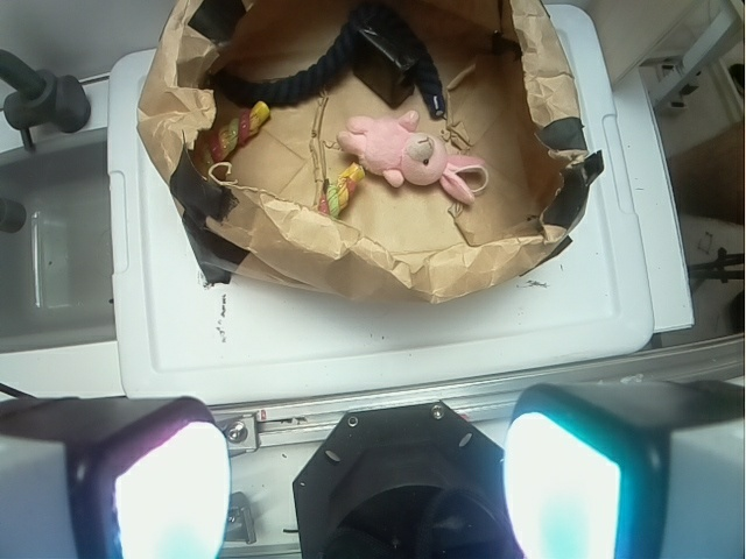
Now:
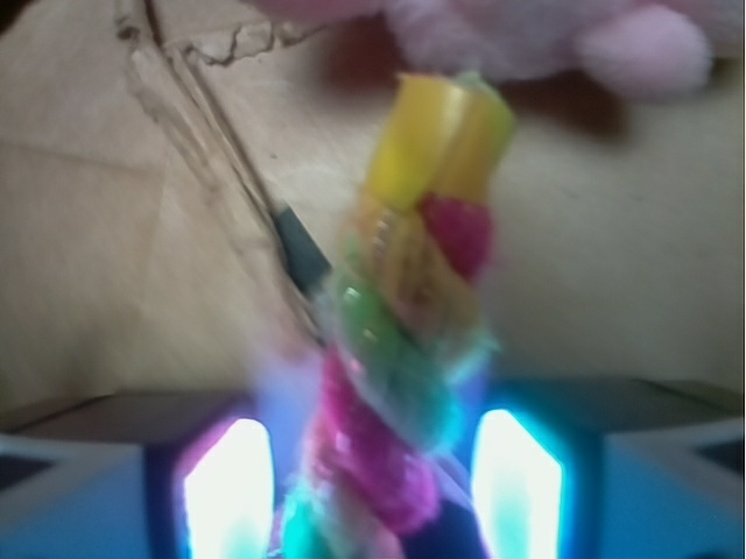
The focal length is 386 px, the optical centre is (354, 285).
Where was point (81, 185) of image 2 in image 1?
[284, 157]
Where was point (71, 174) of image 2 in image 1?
[283, 153]
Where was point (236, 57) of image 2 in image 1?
[332, 146]
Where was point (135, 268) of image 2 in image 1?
[289, 180]
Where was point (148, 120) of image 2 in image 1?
[307, 150]
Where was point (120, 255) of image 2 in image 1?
[286, 176]
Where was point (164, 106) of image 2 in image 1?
[312, 149]
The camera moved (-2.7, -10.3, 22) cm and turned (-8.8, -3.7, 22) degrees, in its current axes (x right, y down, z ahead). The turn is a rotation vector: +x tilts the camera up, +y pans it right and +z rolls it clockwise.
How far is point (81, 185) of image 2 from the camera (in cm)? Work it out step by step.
Match in image 1: (284, 157)
Lens distortion: too large to triangulate
Depth ≈ 7.2 cm
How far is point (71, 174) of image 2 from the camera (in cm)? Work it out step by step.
Match in image 1: (283, 153)
Lens distortion: too large to triangulate
Depth ≈ 7.1 cm
